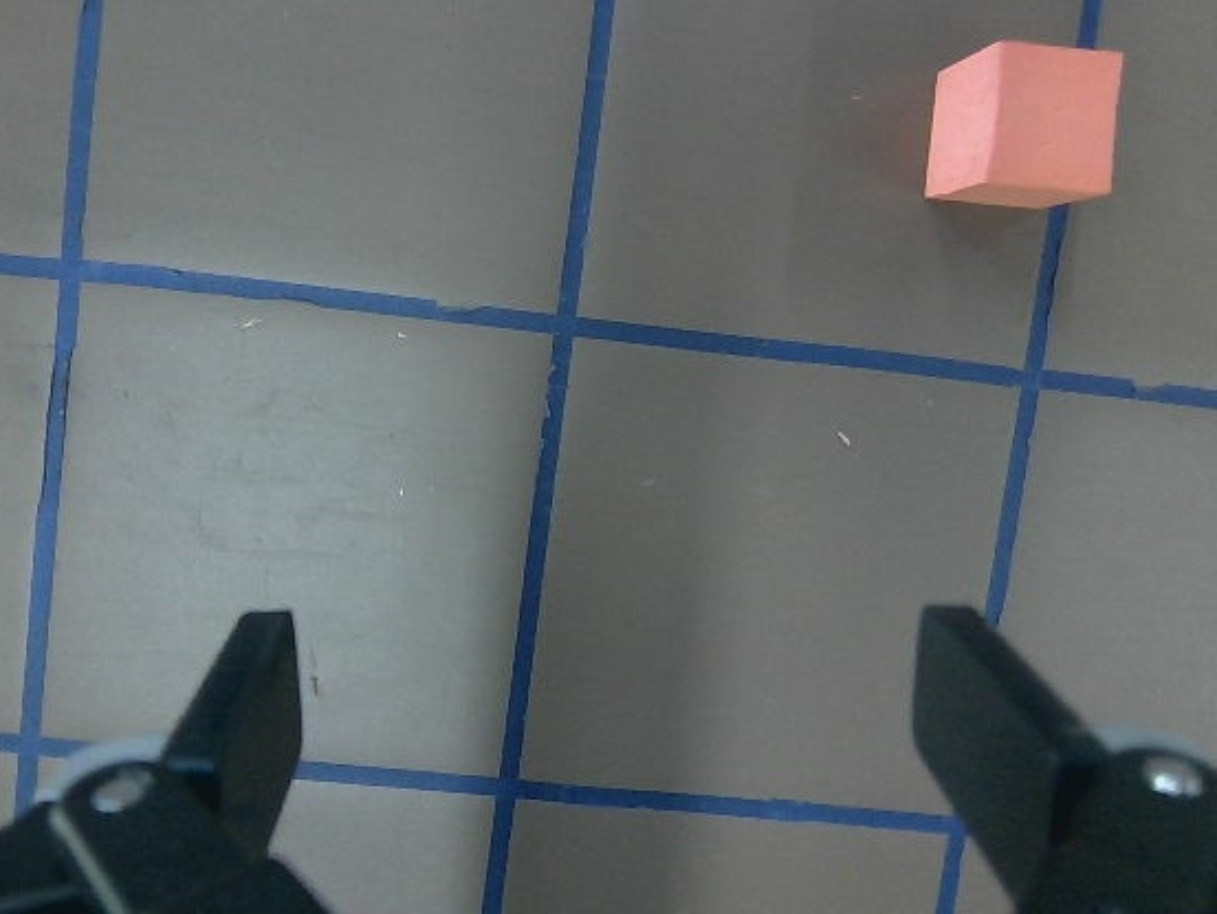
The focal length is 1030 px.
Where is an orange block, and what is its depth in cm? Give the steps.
Position in the image: (1024, 111)
Opposite edges: (935, 116), (1114, 134)
Span in pixels = sqrt((1114 - 935)^2 + (134 - 116)^2) = 180 px
Real span ≈ 7.8 cm
Depth = focal length * real span / span in pixels = 1030 * 7.8 / 180 = 44.6 cm
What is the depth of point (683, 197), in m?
0.506
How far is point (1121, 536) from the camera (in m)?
0.532
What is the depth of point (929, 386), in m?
0.520
